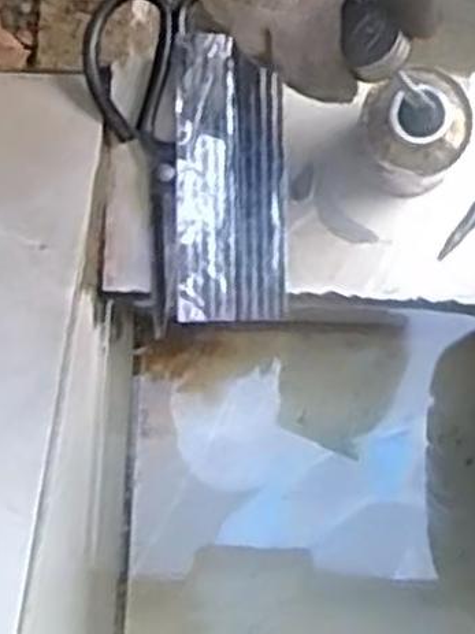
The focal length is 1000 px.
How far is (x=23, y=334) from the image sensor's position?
0.586 metres

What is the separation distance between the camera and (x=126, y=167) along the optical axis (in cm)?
64.7

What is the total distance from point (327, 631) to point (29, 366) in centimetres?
29.8

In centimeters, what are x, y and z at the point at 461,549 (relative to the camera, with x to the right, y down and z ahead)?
(16.0, 16.5, 72.1)

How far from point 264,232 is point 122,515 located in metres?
0.243

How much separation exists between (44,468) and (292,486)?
0.176 meters

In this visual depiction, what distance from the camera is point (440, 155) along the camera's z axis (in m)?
0.549

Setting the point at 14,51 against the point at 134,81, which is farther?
the point at 14,51

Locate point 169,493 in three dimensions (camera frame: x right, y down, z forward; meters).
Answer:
(-0.048, 0.126, 0.742)

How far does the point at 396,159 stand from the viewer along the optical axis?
1.802ft

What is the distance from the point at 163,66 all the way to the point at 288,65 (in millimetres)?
227

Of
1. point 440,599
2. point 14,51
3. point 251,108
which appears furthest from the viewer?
point 14,51

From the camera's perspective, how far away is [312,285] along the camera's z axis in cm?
63.5

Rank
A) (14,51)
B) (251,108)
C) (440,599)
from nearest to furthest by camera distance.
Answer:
(251,108)
(440,599)
(14,51)

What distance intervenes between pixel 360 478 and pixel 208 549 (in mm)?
145

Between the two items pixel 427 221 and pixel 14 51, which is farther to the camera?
pixel 14 51

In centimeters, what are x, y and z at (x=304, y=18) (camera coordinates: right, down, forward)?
(2.8, -12.4, 40.6)

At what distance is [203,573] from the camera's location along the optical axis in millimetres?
728

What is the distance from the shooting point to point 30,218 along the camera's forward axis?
0.619 metres

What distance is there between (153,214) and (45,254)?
0.241 feet

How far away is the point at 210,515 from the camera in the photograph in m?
0.735

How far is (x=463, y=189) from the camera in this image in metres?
0.628

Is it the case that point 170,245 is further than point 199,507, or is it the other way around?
point 199,507
